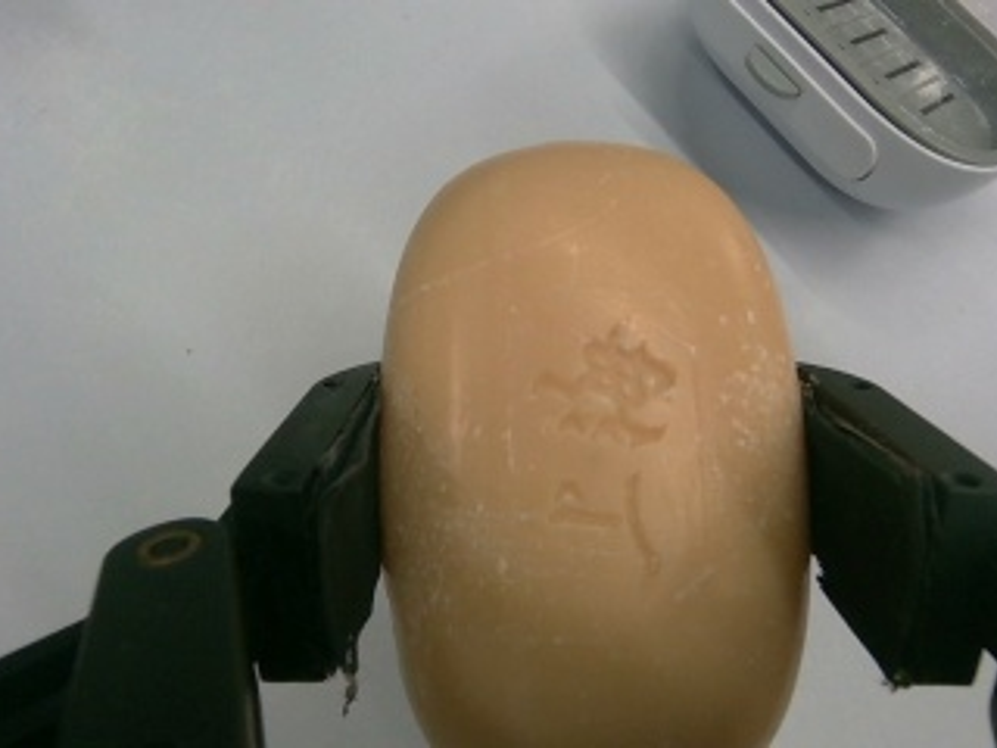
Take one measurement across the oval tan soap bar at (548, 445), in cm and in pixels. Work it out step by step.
Real span ~ 4.8 cm
Edges: (381, 445), (799, 445)
Apparent span = 799 - 381 = 418 px
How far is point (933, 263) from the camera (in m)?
0.238
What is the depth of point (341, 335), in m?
0.208
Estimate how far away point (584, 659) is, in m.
0.068
